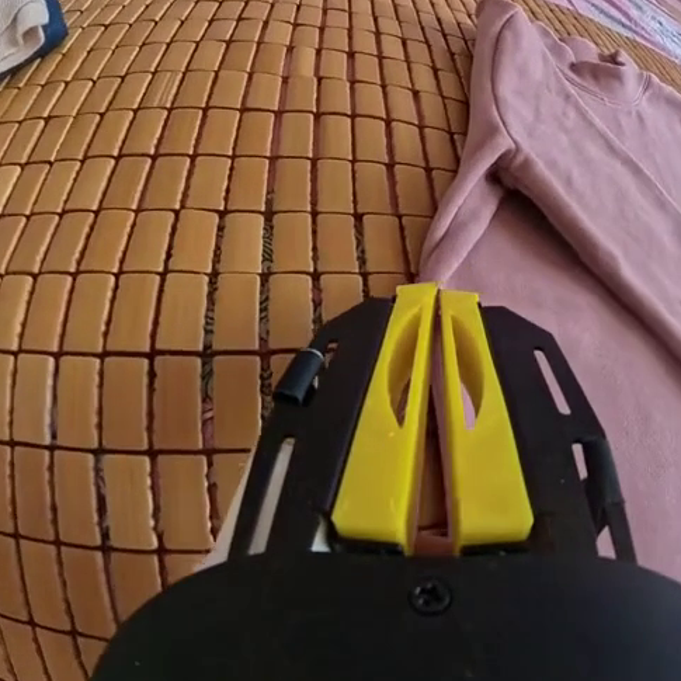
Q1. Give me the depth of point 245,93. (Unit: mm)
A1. 239

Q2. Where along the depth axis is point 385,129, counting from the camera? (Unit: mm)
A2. 242

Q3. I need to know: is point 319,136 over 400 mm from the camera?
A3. No.

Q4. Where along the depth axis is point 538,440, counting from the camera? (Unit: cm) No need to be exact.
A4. 7

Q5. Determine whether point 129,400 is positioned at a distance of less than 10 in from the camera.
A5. Yes.

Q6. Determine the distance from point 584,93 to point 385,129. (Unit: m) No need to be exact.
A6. 0.25

